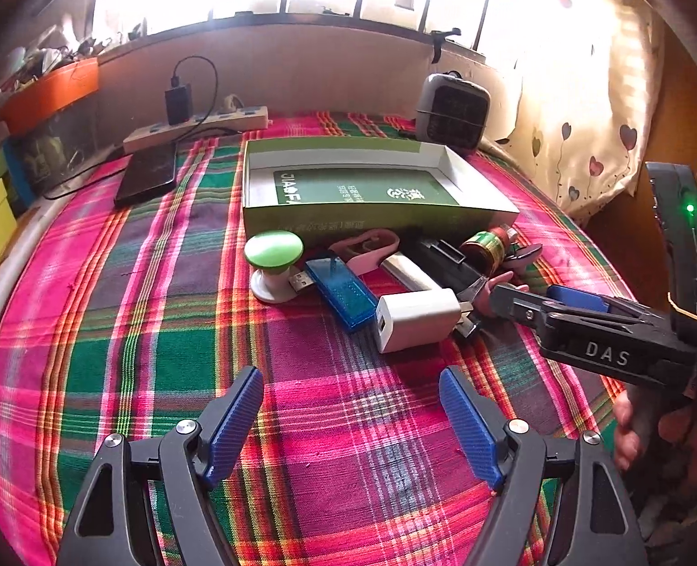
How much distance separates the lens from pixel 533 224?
295 mm

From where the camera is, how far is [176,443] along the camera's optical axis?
2.35 inches

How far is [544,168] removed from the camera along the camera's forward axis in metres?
0.500

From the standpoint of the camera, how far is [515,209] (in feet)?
0.752

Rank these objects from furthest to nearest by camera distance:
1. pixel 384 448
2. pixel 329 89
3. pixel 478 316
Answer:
pixel 329 89
pixel 478 316
pixel 384 448

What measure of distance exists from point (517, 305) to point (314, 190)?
198mm

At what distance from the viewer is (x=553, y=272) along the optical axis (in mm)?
230

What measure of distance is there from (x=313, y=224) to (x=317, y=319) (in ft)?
0.213

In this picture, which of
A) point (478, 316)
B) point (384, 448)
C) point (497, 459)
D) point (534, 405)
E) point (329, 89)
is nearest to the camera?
point (497, 459)

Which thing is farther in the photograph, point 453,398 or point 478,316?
point 478,316

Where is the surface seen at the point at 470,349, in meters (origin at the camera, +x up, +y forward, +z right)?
(-0.041, 0.159, 0.076)

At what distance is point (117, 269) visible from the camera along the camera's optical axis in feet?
0.534

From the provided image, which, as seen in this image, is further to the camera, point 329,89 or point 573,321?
point 329,89

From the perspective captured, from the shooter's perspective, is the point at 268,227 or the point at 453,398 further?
the point at 268,227

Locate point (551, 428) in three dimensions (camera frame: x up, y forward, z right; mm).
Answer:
(-90, 123, 129)

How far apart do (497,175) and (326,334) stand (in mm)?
411

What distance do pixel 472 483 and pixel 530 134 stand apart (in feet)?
2.409

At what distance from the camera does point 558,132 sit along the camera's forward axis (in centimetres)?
43.1

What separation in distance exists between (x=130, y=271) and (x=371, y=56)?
554 mm

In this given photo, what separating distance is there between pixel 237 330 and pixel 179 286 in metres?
0.057

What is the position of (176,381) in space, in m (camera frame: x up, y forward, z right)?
(-0.051, 0.120, -0.091)

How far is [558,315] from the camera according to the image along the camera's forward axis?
0.308ft

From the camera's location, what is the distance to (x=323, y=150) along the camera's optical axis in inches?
11.24
